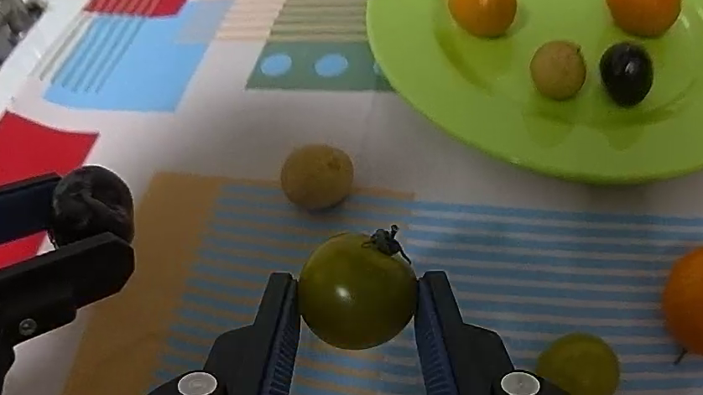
Going by the photo, to move the small green fruit @ <578, 367> to where the green tomato @ <357, 301> is, would you go right or left?
=> left
which direction in depth does the small green fruit @ <578, 367> travel to get to the tan fruit @ <317, 176>: farther from the camera or closer to it?
=> farther
Toward the green tomato @ <357, 301>, does the small green fruit @ <578, 367> need to move up or down in the image?
=> up
Which 3D move takes the tan fruit @ <317, 176> to the green tomato @ <357, 301>, stated as camera left/right, up/down and forward/back distances? Answer in centimetres. No need to be exact.
=> right by 2 centimetres, then down by 2 centimetres, then back by 9 centimetres
